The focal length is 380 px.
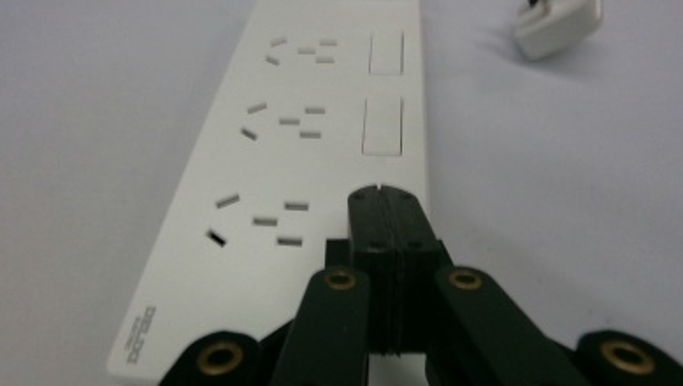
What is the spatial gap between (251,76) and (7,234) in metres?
0.117

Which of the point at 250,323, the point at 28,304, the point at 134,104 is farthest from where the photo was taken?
the point at 134,104

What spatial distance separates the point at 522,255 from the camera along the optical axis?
0.134 meters

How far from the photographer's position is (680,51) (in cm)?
19.1

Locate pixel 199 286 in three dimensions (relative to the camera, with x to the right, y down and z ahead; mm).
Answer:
(-41, 27, 110)

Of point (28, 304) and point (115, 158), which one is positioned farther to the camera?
point (115, 158)

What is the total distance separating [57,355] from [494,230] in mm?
155

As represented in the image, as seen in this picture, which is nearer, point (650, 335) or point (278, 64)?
point (650, 335)

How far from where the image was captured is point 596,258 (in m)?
0.131

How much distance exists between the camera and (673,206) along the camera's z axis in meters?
0.141

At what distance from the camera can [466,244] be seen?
0.138m

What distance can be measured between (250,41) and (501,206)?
5.23 inches

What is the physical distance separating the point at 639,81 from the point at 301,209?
0.582 feet

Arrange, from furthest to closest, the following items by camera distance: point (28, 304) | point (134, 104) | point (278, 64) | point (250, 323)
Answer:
point (134, 104) > point (278, 64) > point (28, 304) > point (250, 323)

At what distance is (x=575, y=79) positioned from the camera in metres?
0.185

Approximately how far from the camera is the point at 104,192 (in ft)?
0.533

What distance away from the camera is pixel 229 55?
0.213 meters

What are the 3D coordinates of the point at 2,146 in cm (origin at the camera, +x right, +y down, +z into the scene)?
(-16.2, -2.2, 18.3)

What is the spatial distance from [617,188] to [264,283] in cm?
13.8

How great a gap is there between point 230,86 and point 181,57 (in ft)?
0.255

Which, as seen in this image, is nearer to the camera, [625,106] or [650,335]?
[650,335]

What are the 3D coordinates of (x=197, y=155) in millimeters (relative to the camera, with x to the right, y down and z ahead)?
(-52, -14, 139)

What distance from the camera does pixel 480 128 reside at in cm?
17.0
